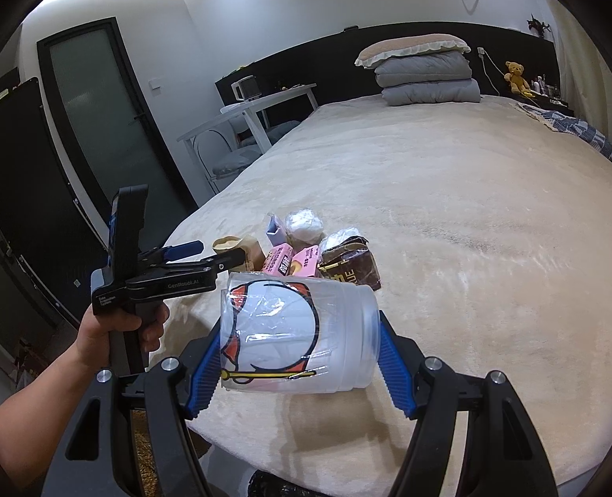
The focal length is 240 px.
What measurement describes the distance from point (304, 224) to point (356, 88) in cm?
175.2

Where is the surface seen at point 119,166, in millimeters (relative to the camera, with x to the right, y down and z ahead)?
(-1206, -550, 1170)

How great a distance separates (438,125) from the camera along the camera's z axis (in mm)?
625

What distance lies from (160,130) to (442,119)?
1.757 metres

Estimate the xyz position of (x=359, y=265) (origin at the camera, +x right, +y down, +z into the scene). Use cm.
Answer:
(5.5, 1.7, 24.6)

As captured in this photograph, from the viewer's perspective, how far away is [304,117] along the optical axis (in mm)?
1809

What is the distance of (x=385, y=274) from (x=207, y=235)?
0.362 meters

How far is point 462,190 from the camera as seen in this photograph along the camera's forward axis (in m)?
0.333

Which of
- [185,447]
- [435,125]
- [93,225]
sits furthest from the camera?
[93,225]

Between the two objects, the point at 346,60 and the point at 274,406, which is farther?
the point at 346,60

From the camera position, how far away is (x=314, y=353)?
0.092 meters

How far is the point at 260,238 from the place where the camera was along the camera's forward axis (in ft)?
1.318

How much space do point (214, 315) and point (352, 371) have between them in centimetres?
25.4

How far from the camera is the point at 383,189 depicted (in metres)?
0.404

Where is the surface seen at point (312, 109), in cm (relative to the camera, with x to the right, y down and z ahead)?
(6.2, -112.0, 173.3)

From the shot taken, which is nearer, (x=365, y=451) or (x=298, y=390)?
(x=298, y=390)

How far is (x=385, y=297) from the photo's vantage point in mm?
248

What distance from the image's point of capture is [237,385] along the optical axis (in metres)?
0.090

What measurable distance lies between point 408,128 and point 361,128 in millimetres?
197

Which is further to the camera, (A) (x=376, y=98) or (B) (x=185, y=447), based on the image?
(A) (x=376, y=98)

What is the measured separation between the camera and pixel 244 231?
431 millimetres

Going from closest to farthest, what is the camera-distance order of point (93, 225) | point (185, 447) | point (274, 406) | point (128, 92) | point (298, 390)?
point (185, 447) < point (298, 390) < point (274, 406) < point (93, 225) < point (128, 92)

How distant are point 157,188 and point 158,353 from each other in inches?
61.88
